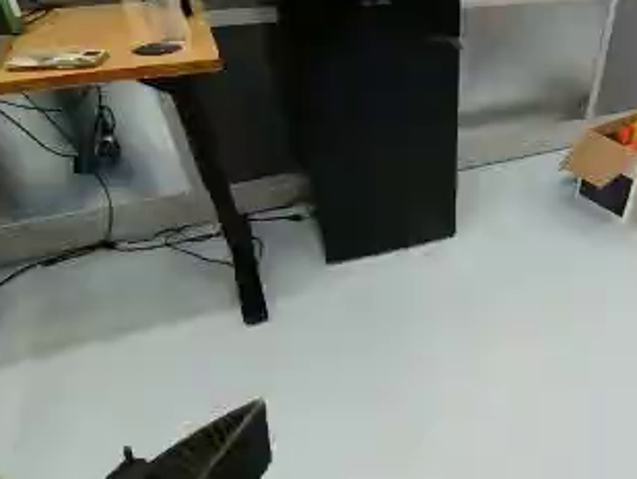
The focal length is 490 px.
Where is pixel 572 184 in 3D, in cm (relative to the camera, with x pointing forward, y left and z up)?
(178.5, -96.5, 22.8)

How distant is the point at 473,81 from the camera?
177.8 centimetres

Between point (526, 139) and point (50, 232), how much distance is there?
5.527 ft

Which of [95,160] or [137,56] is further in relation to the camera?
[95,160]

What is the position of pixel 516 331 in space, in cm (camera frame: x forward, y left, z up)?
(122.8, -51.7, -23.9)

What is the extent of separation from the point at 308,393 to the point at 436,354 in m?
0.326

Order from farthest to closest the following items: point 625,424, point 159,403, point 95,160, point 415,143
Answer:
point 95,160, point 415,143, point 159,403, point 625,424

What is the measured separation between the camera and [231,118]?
1674 millimetres

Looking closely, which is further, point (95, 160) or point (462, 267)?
point (95, 160)

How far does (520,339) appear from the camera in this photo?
1201 millimetres

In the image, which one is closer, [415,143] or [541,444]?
[541,444]

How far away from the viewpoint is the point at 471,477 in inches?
36.29

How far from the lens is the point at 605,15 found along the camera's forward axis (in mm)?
1750

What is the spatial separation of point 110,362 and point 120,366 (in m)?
0.035

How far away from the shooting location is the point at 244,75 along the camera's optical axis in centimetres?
160.4

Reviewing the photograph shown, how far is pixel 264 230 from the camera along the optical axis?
5.931 ft

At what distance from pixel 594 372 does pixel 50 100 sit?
159.1 cm

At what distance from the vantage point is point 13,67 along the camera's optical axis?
0.958 m

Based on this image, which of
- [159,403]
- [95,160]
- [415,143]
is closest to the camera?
[159,403]

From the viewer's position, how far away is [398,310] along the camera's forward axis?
1.369m

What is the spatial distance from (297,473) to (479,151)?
55.71 inches

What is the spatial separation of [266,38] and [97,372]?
0.990 meters

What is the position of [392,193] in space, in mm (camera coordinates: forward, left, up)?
(1493, -219, 139)
